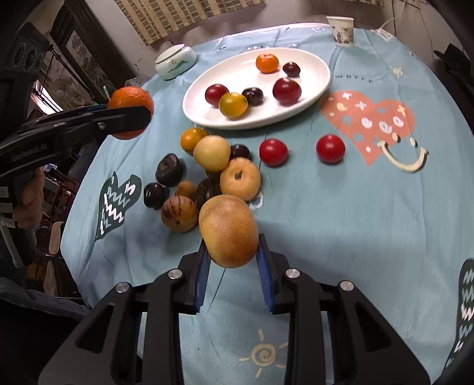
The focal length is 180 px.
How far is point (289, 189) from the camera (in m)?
0.187
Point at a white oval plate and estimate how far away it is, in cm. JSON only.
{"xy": [237, 73], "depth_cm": 32.0}
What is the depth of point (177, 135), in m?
0.297
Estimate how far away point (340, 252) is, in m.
0.140
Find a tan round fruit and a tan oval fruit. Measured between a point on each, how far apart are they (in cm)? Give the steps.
Tan round fruit: pixel (227, 226), depth ≈ 9.5 cm
Tan oval fruit: pixel (240, 175), depth ≈ 18.5 cm
Offset across the image ≈ 3.7 cm
Depth offset = 18.5 - 9.5 = 9.0 cm
Distance = √(offset across the image² + depth offset²) = √(3.7² + 9.0²) = 9.7 cm
